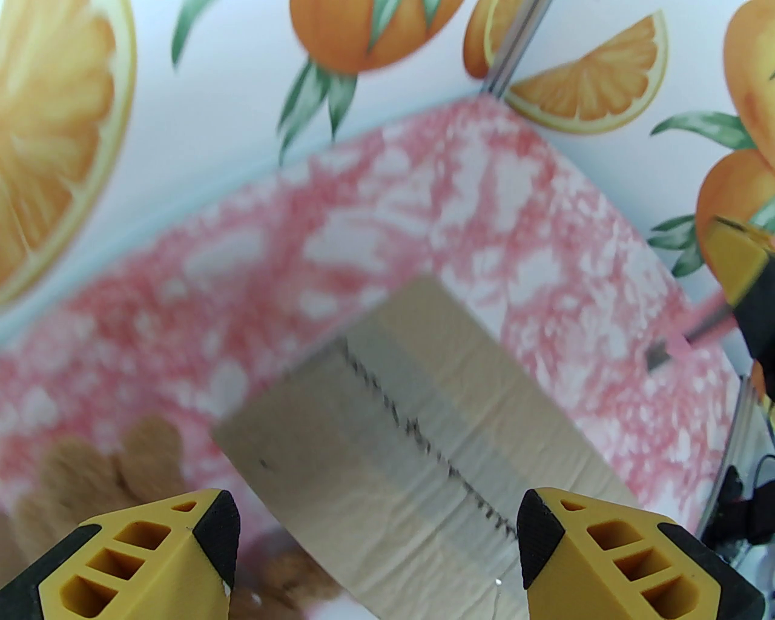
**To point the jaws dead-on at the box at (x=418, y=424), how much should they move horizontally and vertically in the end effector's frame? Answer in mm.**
Right by 25 millimetres; down by 35 millimetres.

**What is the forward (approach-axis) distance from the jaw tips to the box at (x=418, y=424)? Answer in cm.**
6.5 centimetres.

